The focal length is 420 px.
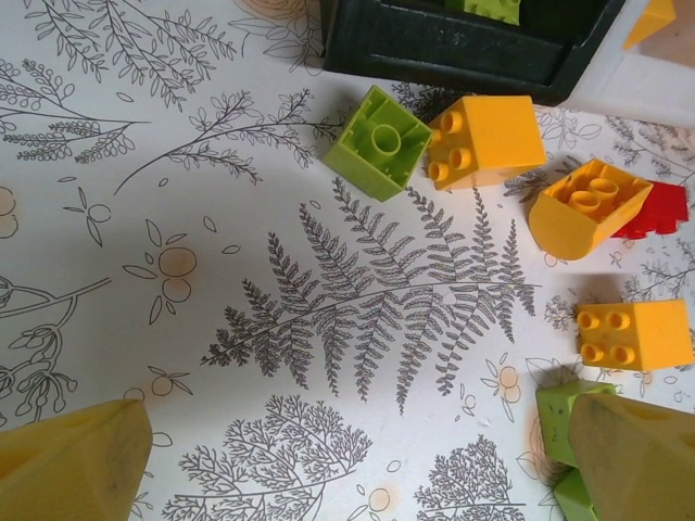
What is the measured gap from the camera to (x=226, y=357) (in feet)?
0.507

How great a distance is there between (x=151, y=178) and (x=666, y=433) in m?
0.162

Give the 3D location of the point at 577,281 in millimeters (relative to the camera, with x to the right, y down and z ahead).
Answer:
(122, 11, 226)

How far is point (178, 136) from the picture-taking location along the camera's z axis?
15.9 centimetres

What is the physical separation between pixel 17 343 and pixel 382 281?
0.130 m

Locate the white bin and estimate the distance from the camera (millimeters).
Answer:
(652, 76), 208 millimeters

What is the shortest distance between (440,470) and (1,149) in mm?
203

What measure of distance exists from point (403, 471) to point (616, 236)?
0.170 meters

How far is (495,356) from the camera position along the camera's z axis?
200 millimetres

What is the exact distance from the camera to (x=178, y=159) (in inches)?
6.21

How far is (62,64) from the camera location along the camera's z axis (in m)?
0.147

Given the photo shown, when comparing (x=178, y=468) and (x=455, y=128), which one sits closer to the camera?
(x=178, y=468)

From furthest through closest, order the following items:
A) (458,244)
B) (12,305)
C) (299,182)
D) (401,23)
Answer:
(458,244)
(299,182)
(401,23)
(12,305)

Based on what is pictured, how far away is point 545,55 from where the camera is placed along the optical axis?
0.595 feet

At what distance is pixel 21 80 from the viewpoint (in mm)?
142

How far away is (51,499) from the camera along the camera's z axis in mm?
66

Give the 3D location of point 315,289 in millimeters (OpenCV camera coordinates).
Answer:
(-14, 11, 171)

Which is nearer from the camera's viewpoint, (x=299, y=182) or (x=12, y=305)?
(x=12, y=305)
